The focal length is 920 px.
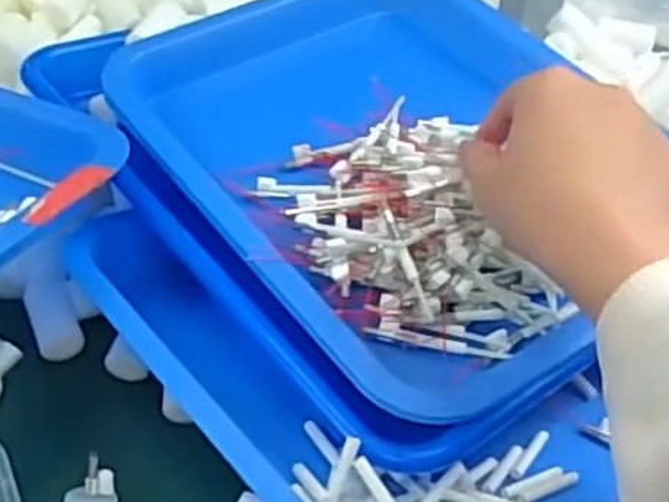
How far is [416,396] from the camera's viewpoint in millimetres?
365

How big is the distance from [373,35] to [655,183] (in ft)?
0.880

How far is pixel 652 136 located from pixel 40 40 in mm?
358

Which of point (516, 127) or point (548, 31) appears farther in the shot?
point (548, 31)

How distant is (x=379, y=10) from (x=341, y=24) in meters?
0.025

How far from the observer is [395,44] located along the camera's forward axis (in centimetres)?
56.7

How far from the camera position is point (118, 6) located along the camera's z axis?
1.855 ft

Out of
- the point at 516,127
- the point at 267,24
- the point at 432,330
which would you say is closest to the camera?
the point at 516,127

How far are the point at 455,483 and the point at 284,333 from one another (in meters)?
0.092

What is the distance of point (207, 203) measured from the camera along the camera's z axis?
0.420 meters

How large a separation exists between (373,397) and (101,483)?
4.53 inches

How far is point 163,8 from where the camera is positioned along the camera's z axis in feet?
1.757

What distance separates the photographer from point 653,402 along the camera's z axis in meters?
0.275

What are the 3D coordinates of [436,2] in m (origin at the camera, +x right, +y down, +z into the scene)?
(0.061, -0.149, 0.548)

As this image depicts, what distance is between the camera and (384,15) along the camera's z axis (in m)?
0.559

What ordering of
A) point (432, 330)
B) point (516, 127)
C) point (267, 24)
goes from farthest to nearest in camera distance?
point (267, 24), point (432, 330), point (516, 127)

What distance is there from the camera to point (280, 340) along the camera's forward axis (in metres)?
0.382

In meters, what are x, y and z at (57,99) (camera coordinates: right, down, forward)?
(-0.150, -0.082, 0.495)

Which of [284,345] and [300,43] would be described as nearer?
[284,345]

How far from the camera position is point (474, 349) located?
0.391 meters

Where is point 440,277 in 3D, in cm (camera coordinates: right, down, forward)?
(4.5, 1.1, 39.0)

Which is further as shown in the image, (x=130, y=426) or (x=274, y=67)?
(x=274, y=67)

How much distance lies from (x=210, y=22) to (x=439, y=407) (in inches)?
10.82
